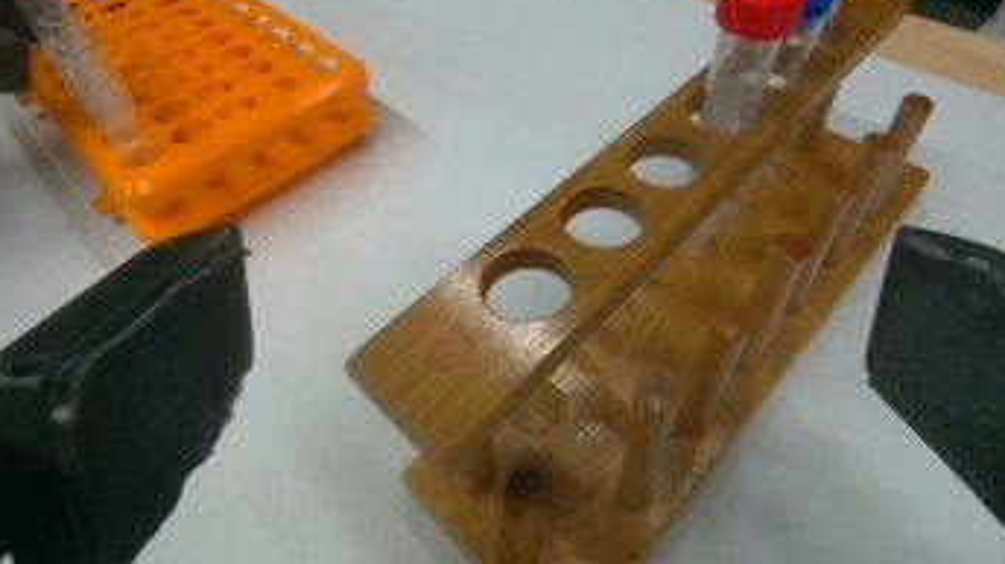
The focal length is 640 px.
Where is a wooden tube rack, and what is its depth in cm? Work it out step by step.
Position in the image: (556, 410)
Edge pixels: (428, 511), (927, 102)
Size in pixels = sqrt((927 - 428)**2 + (511 - 102)**2) = 645 px
Physical size ~ 21.0 cm
Distance = focal length * physical size / size in pixels = 640 * 21.0 / 645 = 20.8 cm
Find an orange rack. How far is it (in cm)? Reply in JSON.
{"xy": [246, 89], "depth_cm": 29.6}
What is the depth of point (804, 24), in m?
0.19
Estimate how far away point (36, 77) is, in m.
0.32
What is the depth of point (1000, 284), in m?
0.07
